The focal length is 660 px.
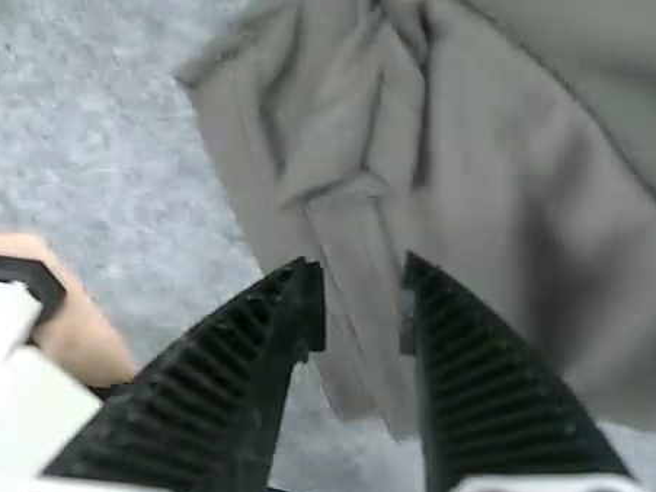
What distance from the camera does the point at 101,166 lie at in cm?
17.3

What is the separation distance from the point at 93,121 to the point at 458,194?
93mm

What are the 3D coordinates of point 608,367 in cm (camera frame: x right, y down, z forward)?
(7.7, 3.3, 18.3)

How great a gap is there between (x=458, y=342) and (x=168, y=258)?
0.344 feet

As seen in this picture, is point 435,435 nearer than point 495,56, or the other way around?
point 435,435

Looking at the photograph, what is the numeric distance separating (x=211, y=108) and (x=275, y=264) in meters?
0.047

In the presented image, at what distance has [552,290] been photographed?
0.174 metres

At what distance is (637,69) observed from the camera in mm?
141

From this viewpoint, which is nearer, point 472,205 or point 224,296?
point 472,205

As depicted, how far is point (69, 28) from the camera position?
153 mm

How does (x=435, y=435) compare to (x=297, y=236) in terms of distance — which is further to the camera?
(x=297, y=236)

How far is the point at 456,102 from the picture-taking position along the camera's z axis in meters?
0.150

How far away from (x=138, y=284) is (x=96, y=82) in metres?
0.062

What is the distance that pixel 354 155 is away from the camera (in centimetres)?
15.9

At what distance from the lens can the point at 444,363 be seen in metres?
0.103

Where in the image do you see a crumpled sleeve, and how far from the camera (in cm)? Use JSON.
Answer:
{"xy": [344, 118], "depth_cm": 15.4}

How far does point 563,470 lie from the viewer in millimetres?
82

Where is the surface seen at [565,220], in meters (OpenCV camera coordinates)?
(0.058, -0.006, 0.162)
